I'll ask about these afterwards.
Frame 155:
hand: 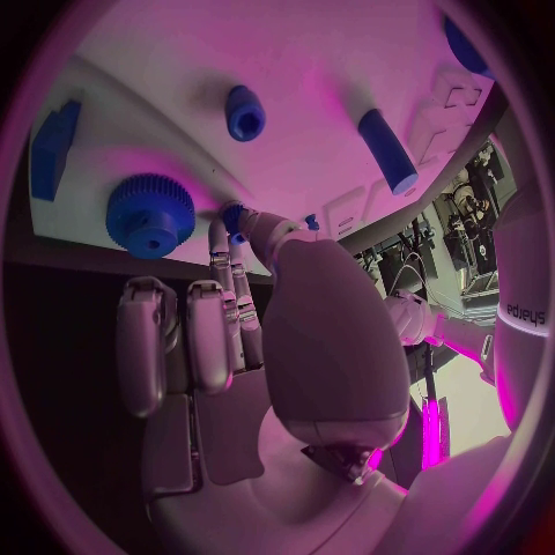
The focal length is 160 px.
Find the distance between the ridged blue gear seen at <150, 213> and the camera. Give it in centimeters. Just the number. 7.1
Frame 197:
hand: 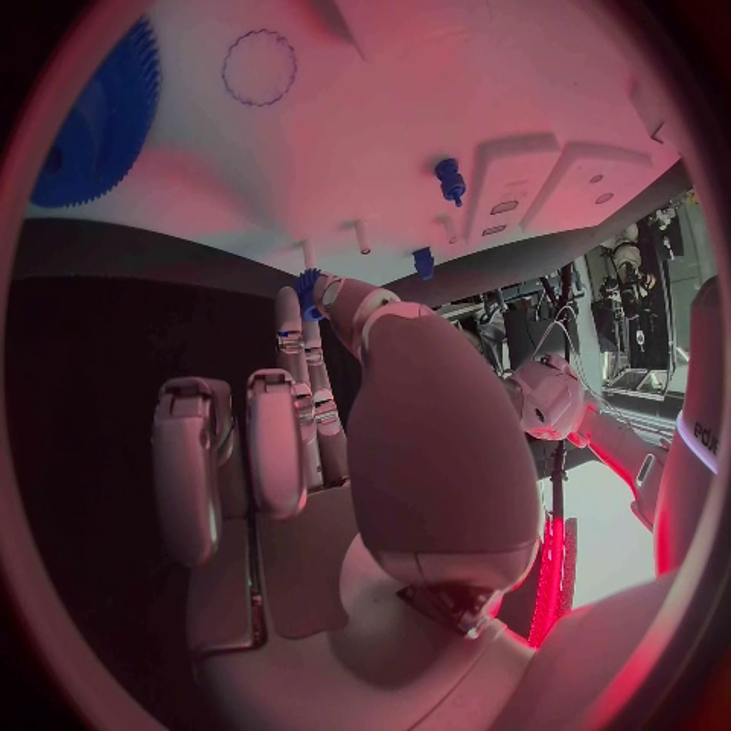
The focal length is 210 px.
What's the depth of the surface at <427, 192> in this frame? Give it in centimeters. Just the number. 11.7
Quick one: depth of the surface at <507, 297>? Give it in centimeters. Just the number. 108.1
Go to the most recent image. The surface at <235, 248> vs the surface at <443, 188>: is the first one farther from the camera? Yes.
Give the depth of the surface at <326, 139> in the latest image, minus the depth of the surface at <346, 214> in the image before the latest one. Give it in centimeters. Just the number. -12.3
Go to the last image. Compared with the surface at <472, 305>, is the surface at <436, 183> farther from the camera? No.
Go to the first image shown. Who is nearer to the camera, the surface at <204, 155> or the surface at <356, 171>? surface at <204, 155>
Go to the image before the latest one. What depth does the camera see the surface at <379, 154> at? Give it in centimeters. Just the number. 6.2
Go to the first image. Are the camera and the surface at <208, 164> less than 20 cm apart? Yes.
